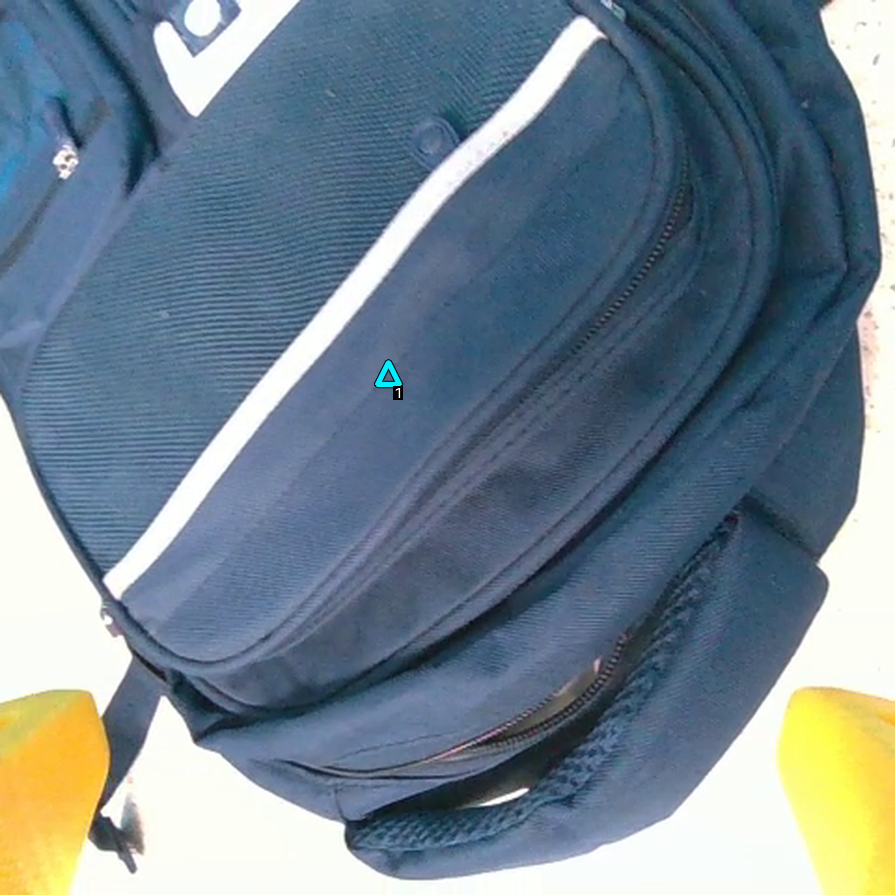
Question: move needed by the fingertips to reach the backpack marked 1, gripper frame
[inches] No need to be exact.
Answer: Roughly 0 in to the left, 0 in up and 5 in forward.

